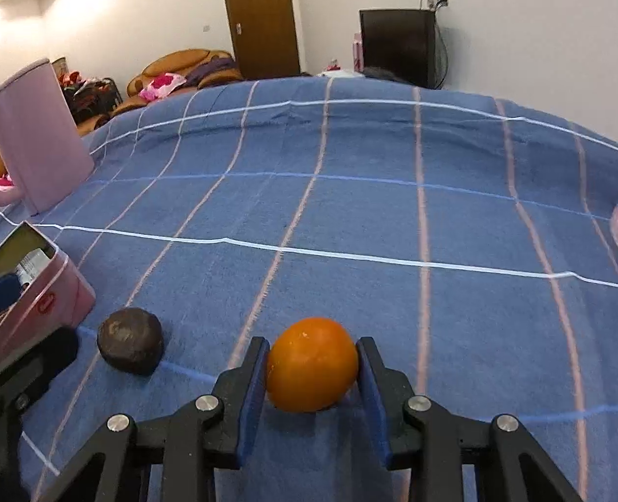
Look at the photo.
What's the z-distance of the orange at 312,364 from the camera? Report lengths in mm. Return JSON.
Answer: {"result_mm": 97}
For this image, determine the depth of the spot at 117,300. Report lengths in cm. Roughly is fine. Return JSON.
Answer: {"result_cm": 17}
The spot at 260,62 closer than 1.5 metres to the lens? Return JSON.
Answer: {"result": false}
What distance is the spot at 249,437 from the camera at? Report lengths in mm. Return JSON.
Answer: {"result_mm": 71}
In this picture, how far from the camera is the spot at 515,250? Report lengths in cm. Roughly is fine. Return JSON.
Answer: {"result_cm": 17}
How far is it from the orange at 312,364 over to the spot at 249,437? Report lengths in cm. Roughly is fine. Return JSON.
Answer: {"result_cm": 3}
